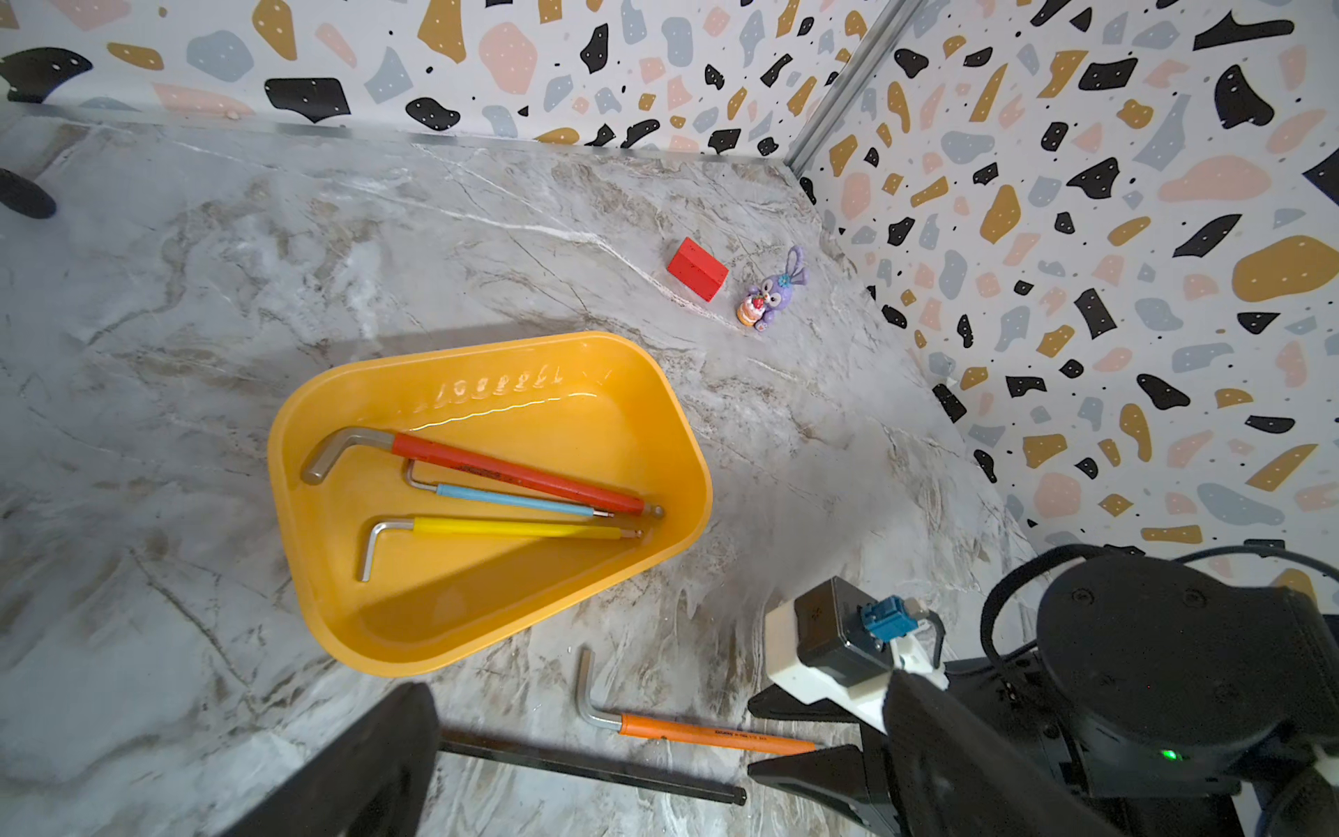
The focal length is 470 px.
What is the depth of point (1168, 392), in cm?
52.9
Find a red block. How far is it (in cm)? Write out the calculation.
Location: (694, 268)
Edges: (676, 252), (720, 287)
Size in pixels = √((720 - 676)² + (287 - 252)²) = 56 px
True size ≈ 5.7 cm
Distance from the camera = focal length · true size / size in pixels = 470 · 5.7 / 56 = 47.8 cm
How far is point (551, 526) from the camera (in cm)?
32.9
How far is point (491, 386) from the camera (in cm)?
33.5
